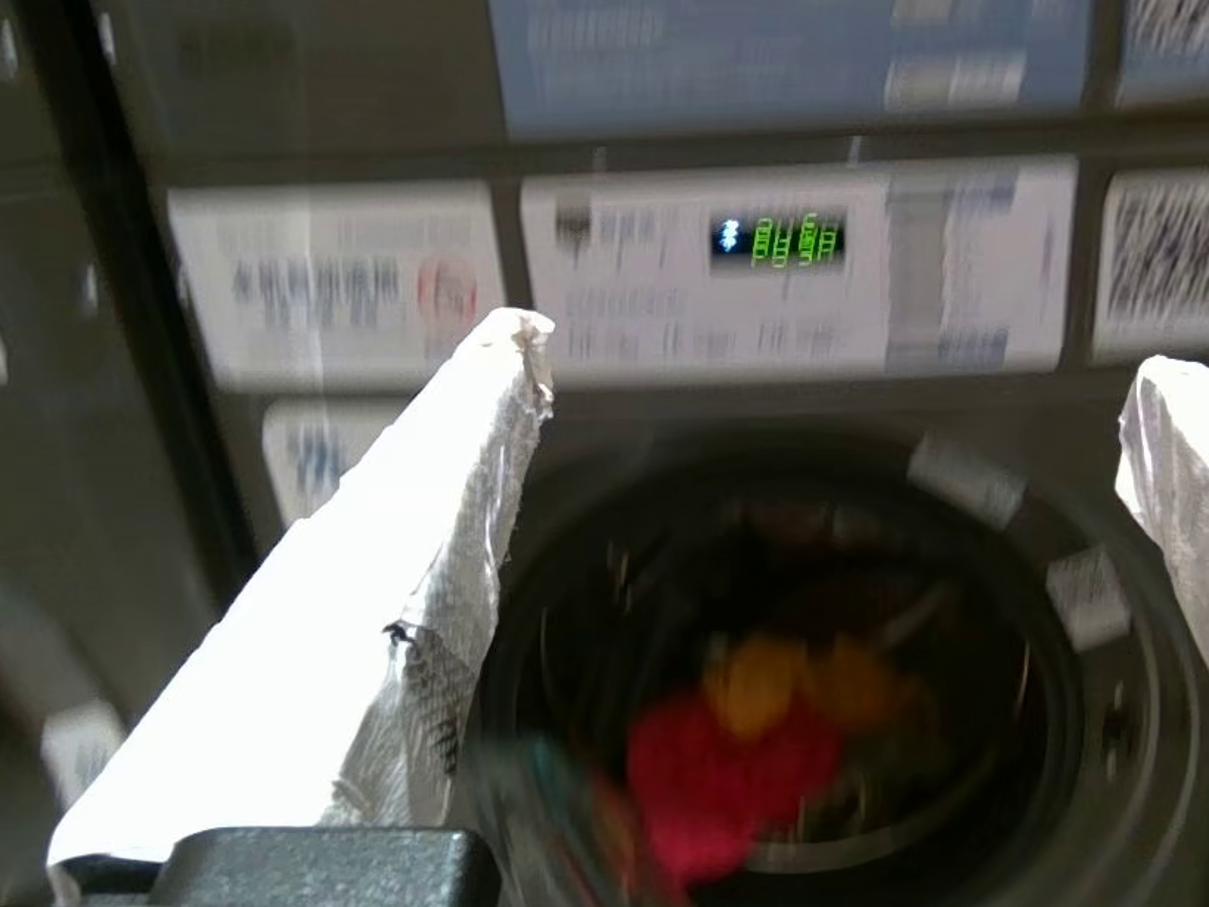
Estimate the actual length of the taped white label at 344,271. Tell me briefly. I make the taped white label at 344,271 about 16.7 centimeters.
